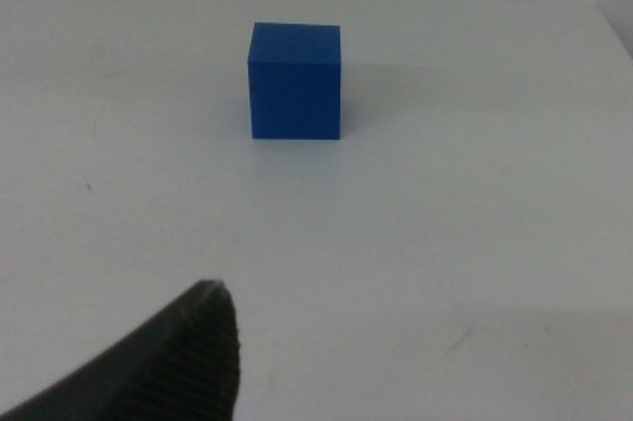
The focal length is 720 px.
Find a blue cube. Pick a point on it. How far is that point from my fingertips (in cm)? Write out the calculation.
Where the fingertips would meet: pixel (455, 335), depth ~ 11.9 cm
Blue cube: pixel (296, 50), depth ~ 41.9 cm
Forward = object depth - fingertip depth = 41.9 - 11.9 = 30.0 cm
Right of the fingertips ~ -7.4 cm
Down from the fingertips ~ -8.6 cm
Total distance = sqrt(forward**2 + right**2 + down**2) = sqrt(30.0**2 + (-7.4)**2 + (-8.6)**2) = 32.1 cm
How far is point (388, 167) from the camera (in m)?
0.414
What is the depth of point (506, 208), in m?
0.388
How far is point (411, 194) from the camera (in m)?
0.392
